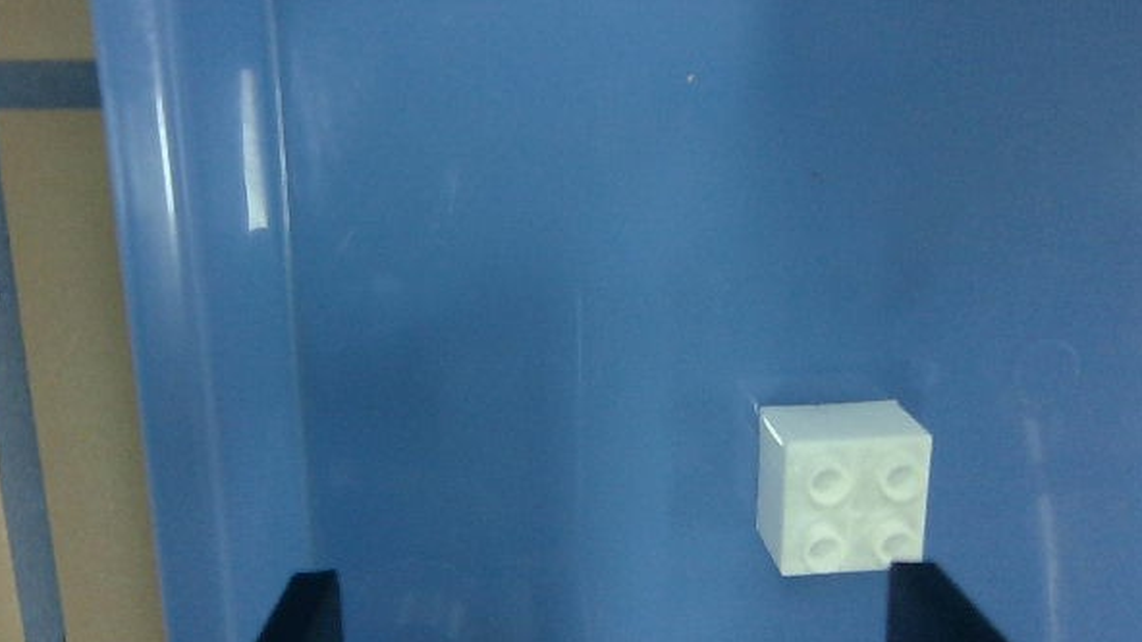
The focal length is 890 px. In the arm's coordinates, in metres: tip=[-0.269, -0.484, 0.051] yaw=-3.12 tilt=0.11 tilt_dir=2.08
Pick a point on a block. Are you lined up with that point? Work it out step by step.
Block: pixel (843, 465)
Going straight down, the gripper lands at: (580, 464)
Error right in the picture ≈ 0.055 m
Error up in the picture ≈ 0.007 m
Picture right, in the arm's axes = (cos(yaw), sin(yaw)) = (cos(-3.12), sin(-3.12)) = (-1.000, -0.022)
Picture up, in the arm's axes = (-sin(yaw), cos(yaw)) = (0.022, -1.000)
Move = error right × picture right + error up × picture up = 0.055 × (-1.000, -0.022) + 0.007 × (0.022, -1.000) = (-0.055, -0.008) m
New position = tip + move = (-0.269, -0.484) + (-0.055, -0.008) = (-0.324, -0.492) m
Distance to move = √((-0.055)² + (-0.008)²) = 0.056 m
Lined up (within 0.02 m)? 0.056 ≥ 0.02, so no
